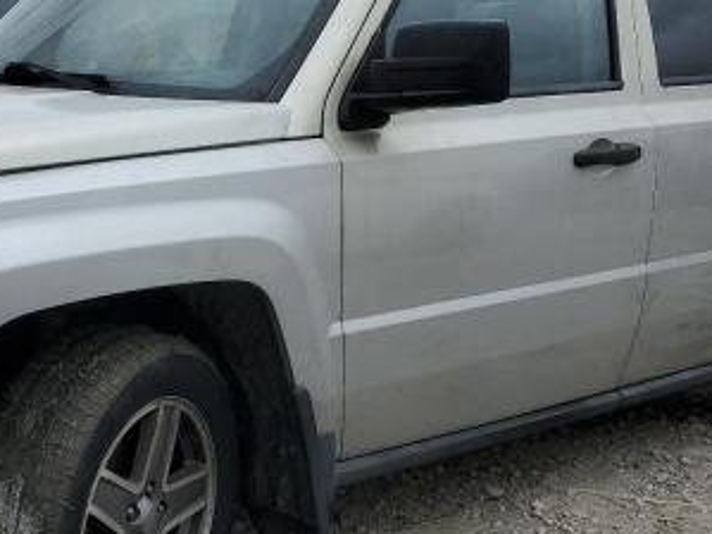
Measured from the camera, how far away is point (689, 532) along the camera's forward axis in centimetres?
393

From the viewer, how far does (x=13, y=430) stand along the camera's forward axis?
8.25 feet

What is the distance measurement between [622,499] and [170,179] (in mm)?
2063

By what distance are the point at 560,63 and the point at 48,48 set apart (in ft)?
4.55

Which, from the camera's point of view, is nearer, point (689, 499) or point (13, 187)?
point (13, 187)

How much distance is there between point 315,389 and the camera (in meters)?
2.99

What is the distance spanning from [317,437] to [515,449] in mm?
1612

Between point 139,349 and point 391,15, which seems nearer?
point 139,349

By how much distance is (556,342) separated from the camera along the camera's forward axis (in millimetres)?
3664

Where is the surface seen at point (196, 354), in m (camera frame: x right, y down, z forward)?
(-0.34, 0.18, 2.79)

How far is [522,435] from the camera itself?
3.70 meters

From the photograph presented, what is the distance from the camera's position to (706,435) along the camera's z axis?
190 inches

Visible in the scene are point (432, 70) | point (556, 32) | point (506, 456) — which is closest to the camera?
point (432, 70)

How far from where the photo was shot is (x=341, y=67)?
306cm

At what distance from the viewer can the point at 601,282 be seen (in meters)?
3.76

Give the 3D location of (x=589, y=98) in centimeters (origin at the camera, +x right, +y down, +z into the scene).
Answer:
(63, -46, 375)

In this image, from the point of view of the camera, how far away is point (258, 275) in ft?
9.22

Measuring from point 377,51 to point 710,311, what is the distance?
1.64 m

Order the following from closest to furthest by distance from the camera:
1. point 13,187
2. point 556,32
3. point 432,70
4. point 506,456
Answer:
point 13,187
point 432,70
point 556,32
point 506,456

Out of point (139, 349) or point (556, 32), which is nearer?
point (139, 349)

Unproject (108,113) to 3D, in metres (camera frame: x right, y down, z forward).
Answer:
(-0.52, -0.33, 2.79)

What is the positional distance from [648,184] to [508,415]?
78 cm

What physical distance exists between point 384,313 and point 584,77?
1.06m
